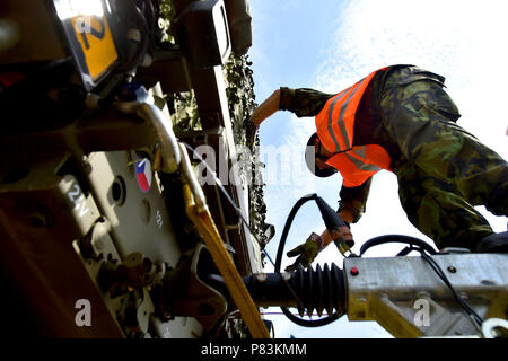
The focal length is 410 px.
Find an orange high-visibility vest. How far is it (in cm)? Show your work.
Location: (343, 137)
Edge pixels: (340, 93), (359, 184)
Span in the image = √((359 − 340)² + (184 − 93)²) = 93 px
True span ≈ 33.3 cm
Distance = focal length × true span ÷ span in the image = 410 × 33.3 ÷ 93 = 146.8 cm
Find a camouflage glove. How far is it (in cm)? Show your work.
Location: (305, 252)
Edge pixels: (287, 271), (320, 236)
Span in the image = √((320 − 287)² + (271 − 236)²) = 48 px
True span ≈ 18.8 cm
Distance = focal length × true span ÷ span in the image = 410 × 18.8 ÷ 48 = 160.6 cm
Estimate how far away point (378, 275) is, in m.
0.750
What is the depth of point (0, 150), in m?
0.723
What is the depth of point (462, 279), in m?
0.718
